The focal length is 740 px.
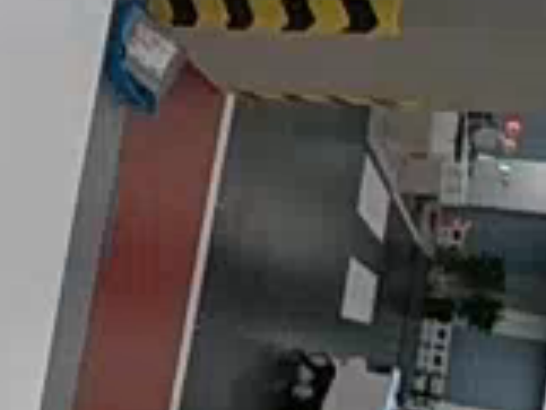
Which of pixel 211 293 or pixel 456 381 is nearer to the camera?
pixel 211 293

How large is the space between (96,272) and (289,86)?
43.50 inches

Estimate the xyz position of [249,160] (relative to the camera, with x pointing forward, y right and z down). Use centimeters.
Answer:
(364.8, -12.7, -21.4)

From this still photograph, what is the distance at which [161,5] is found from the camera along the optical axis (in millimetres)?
2404

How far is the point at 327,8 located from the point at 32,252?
6.094 feet

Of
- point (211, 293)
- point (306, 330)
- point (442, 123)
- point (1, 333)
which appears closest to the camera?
point (1, 333)

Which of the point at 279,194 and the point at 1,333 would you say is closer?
the point at 1,333

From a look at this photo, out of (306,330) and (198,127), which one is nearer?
(198,127)

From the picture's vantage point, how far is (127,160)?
94.22 inches

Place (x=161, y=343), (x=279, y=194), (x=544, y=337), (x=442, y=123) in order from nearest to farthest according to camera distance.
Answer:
1. (x=161, y=343)
2. (x=279, y=194)
3. (x=442, y=123)
4. (x=544, y=337)

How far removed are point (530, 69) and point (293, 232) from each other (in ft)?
7.944

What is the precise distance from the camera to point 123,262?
243.4 cm

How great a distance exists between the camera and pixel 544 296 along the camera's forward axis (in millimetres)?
13805

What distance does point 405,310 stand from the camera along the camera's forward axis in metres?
10.990

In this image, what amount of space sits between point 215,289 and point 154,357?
0.641 metres

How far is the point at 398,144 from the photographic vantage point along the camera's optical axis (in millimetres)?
7454

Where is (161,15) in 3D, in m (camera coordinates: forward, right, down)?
(2.422, -0.373, -0.622)

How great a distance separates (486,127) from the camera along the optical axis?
41.214 ft

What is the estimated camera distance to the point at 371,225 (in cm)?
759.9

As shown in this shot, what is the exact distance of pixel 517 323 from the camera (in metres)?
14.580

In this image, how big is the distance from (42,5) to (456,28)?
1.821m

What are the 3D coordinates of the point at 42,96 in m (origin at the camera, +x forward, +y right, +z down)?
(0.526, -0.169, -0.079)

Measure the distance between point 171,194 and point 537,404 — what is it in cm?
1339.6
